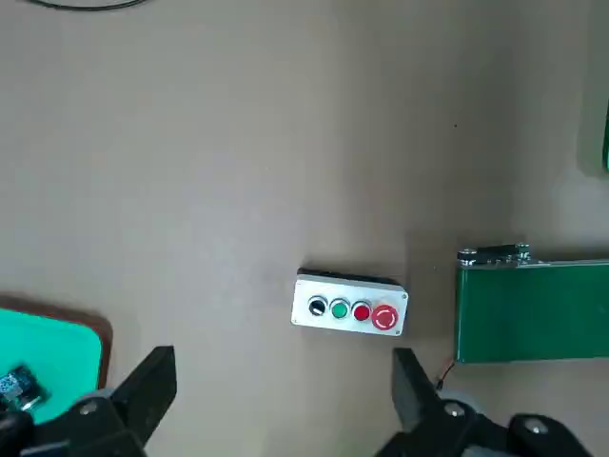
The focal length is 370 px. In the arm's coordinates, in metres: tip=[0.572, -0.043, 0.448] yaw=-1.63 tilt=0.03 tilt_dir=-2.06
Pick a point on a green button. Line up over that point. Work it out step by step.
Green button: at (339, 308)
Going straight down, the gripper lands at: (297, 226)
Offset right in the image ~ 0.061 m
Offset up in the image ~ -0.116 m
Image right, in the arm's axes = (cos(yaw), sin(yaw)) = (cos(-1.63), sin(-1.63)) = (-0.059, -0.998)
Image up, in the arm's axes = (-sin(yaw), cos(yaw)) = (0.998, -0.059)
Move = offset right * image right + offset up * image up = 0.061 * (-0.059, -0.998) + (-0.116) * (0.998, -0.059) = (-0.119, -0.054) m
New position = tip + move = (0.572, -0.043) + (-0.119, -0.054) = (0.453, -0.097) m
Distance to move = sqrt((-0.119)**2 + (-0.054)**2) = 0.131 m
Lined up to begin with (within 0.02 m)? 0.131 >= 0.02, so no
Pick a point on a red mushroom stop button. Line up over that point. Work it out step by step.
Red mushroom stop button: at (385, 316)
Going straight down, the gripper lands at: (297, 226)
Offset right in the image ~ 0.128 m
Offset up in the image ~ -0.125 m
Image right, in the arm's axes = (cos(yaw), sin(yaw)) = (cos(-1.63), sin(-1.63)) = (-0.059, -0.998)
Image up, in the arm's axes = (-sin(yaw), cos(yaw)) = (0.998, -0.059)
Move = offset right * image right + offset up * image up = 0.128 * (-0.059, -0.998) + (-0.125) * (0.998, -0.059) = (-0.132, -0.120) m
New position = tip + move = (0.572, -0.043) + (-0.132, -0.120) = (0.440, -0.163) m
Distance to move = sqrt((-0.132)**2 + (-0.120)**2) = 0.178 m
Lined up to begin with (within 0.02 m)? 0.178 >= 0.02, so no
